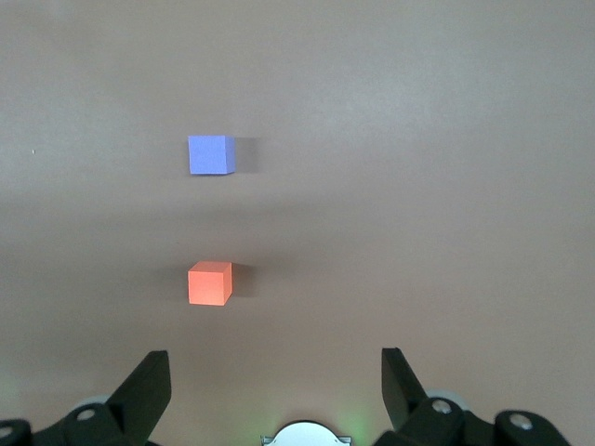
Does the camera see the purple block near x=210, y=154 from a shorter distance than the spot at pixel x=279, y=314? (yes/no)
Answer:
Yes.
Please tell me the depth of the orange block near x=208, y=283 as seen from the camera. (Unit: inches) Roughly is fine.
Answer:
24in.
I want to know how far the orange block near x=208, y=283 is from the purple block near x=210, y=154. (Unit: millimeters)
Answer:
220mm.
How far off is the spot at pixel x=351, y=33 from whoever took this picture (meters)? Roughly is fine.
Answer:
0.57m.
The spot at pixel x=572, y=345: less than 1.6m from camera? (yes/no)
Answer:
Yes.
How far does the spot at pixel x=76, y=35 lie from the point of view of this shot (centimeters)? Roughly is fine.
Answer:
60cm.
